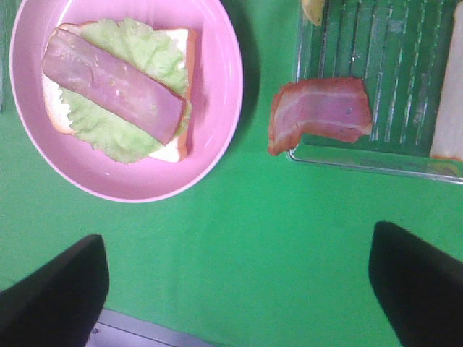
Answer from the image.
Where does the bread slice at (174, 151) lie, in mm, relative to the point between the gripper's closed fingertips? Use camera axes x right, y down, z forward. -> [-47, -39, 178]
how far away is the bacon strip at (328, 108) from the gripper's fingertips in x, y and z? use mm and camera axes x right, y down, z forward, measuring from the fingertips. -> [76, -72, 164]
